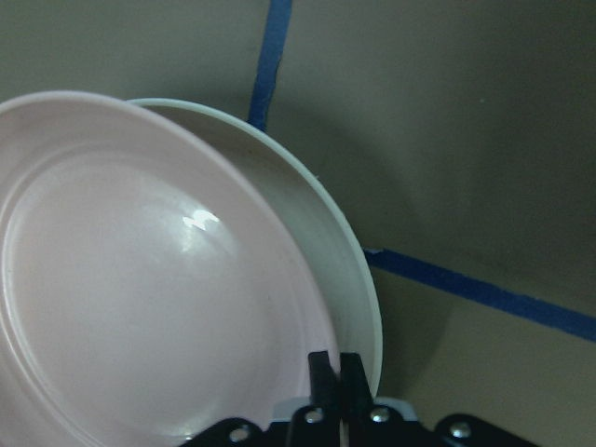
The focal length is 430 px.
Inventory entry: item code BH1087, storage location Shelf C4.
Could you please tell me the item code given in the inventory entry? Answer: The item code is BH1087.
From the camera, how far is the cream plate at column 331, row 252? Answer: around 17.5cm
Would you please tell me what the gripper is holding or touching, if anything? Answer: The gripper appears to be grasping the rim of the pale pink plate.
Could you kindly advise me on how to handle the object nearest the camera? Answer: Please keep a firm but gentle grip on its rim and move it slowly so that it doesn't slip or knock against the dish beneath it.
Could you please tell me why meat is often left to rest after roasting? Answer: Resting helps the meat hold on to more of its juices when it is carved.
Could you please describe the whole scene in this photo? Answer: A black gripper at the bottom of the view is at the rim of a shiny, pale pink plate, which is tilted over a second, pale round dish. They are above a dull greyish surface marked with strips of blue tape or paint. The lighting is dim, with a bright reflection on the pink plate.
Of point column 156, row 244 and point column 58, row 62, which sits deeper in the scene? Answer: point column 58, row 62
Is point column 304, row 129 at less than 11cm from the camera? Answer yes or no. Answer: no
Is the gap between the camera and point column 408, row 295 smaller than 9.2cm? Answer yes or no. Answer: no
